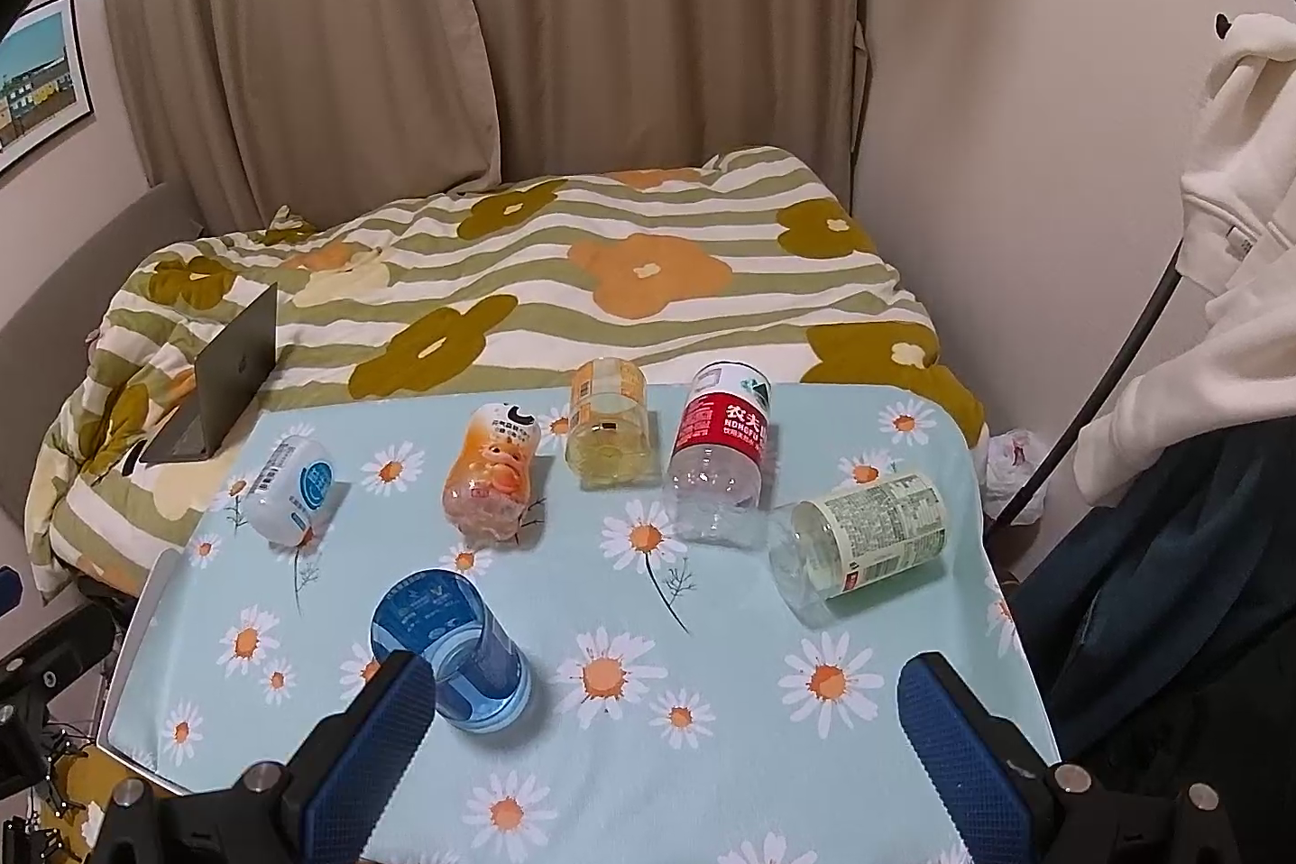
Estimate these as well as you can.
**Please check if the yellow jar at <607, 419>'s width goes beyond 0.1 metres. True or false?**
false

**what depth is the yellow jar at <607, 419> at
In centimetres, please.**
37.4 centimetres

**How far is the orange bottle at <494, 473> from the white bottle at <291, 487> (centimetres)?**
17.9 centimetres

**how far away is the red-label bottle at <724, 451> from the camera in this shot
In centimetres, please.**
35.2 centimetres

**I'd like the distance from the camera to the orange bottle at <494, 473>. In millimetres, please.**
352 millimetres

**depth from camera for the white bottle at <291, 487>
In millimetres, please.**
363 millimetres

